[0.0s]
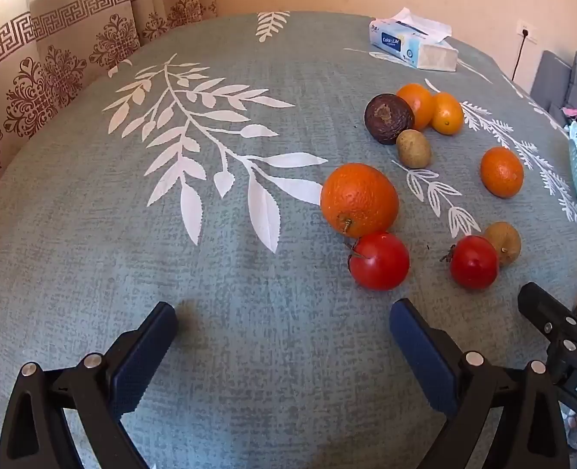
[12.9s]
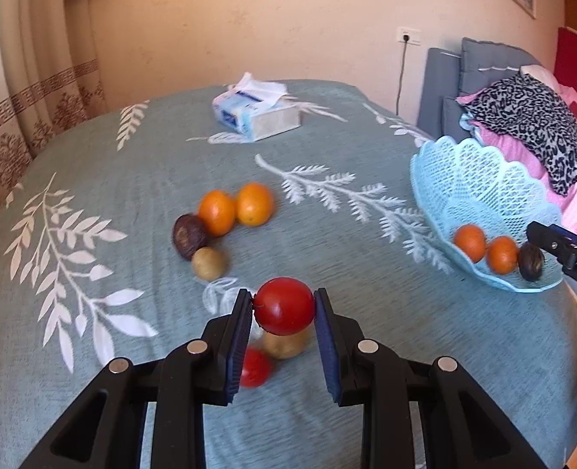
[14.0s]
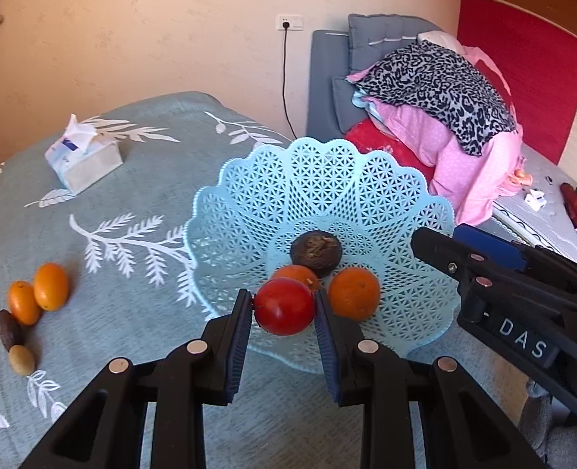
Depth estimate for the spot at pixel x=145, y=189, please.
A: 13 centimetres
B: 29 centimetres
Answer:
B
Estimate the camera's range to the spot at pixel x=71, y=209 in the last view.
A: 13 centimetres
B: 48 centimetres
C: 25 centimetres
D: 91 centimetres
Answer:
C
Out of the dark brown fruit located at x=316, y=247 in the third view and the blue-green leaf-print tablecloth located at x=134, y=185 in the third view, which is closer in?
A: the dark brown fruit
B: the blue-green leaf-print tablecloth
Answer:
A
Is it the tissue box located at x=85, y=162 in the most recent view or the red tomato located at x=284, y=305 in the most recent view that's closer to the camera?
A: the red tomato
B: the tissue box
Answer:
A
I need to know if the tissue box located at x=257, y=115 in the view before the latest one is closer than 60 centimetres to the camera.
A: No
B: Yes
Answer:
B
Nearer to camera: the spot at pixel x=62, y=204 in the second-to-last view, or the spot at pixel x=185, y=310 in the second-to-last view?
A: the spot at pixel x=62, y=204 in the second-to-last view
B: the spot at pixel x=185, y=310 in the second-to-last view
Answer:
B
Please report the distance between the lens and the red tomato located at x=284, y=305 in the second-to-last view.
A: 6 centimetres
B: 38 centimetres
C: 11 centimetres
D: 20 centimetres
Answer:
C
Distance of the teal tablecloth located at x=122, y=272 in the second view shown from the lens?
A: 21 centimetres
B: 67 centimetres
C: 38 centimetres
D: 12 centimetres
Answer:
A
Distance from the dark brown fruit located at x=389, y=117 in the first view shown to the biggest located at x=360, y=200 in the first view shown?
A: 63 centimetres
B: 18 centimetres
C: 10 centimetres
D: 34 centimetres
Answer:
C
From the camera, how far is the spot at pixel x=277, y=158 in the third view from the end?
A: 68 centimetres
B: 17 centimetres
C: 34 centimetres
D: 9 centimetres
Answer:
B
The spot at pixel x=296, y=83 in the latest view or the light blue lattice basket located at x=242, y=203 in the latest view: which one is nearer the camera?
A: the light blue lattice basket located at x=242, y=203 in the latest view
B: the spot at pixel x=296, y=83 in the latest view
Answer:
A
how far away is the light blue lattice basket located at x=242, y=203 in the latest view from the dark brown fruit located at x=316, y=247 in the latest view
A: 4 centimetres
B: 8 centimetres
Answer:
B
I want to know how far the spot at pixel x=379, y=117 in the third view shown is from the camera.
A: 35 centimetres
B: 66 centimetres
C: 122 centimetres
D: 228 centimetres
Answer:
C
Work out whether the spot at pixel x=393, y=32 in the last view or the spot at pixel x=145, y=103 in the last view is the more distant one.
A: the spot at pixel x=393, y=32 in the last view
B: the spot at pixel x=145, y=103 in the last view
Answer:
A
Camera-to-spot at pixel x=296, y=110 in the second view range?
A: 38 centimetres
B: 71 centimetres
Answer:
A
